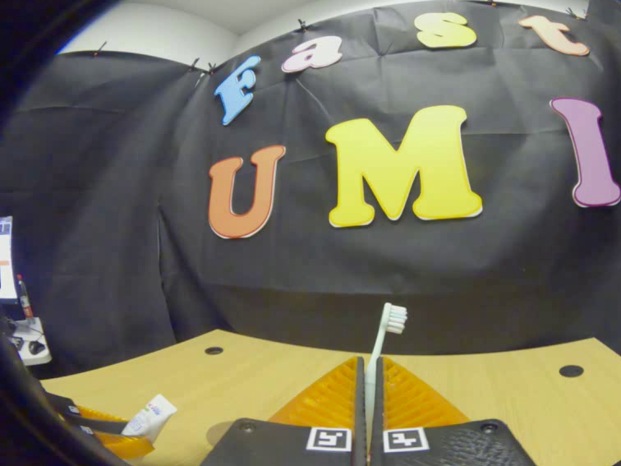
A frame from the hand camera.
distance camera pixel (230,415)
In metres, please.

Approximately 0.325 m.

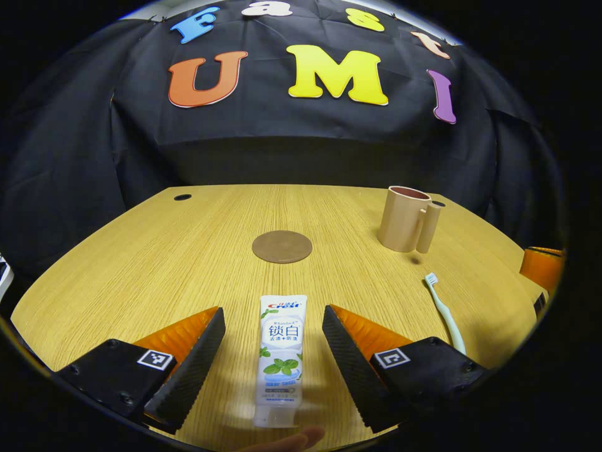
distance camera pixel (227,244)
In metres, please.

Approximately 0.307 m.

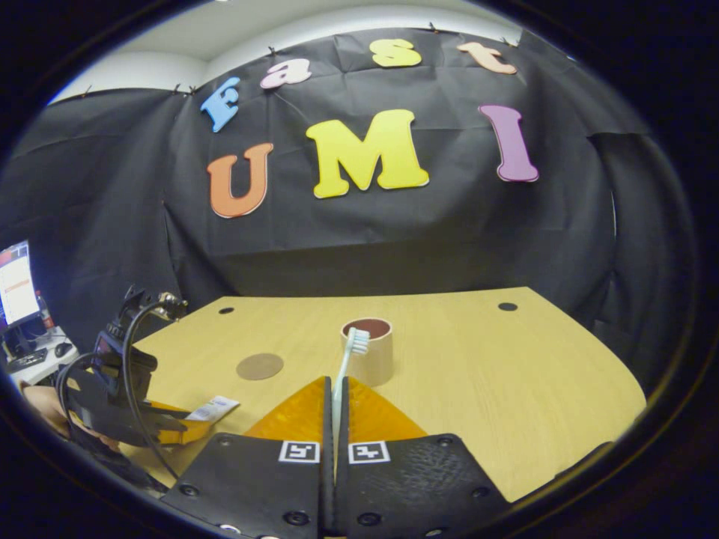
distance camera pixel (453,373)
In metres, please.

Approximately 0.307 m.

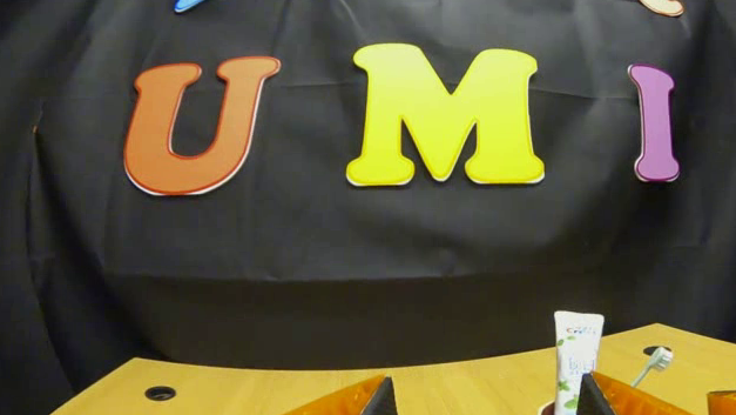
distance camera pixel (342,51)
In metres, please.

Approximately 0.662 m.

